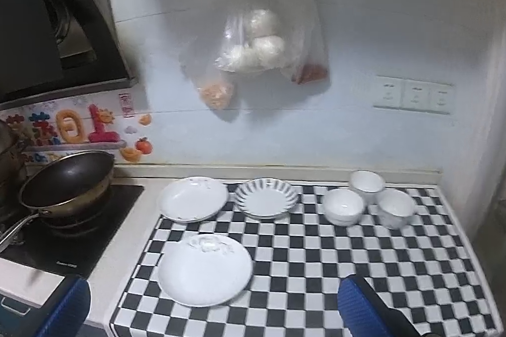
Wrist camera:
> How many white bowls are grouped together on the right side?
Three bowls
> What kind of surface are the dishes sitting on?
They are on a counter with a black-and-white checkered covering.
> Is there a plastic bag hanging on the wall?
Yes, a clear plastic bag with round white items in it hangs on the wall.
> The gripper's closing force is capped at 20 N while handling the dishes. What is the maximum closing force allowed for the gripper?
20 N
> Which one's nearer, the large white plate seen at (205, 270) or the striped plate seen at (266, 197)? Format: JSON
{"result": "large white plate"}
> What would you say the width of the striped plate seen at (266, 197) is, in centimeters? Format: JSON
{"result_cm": 18.0}
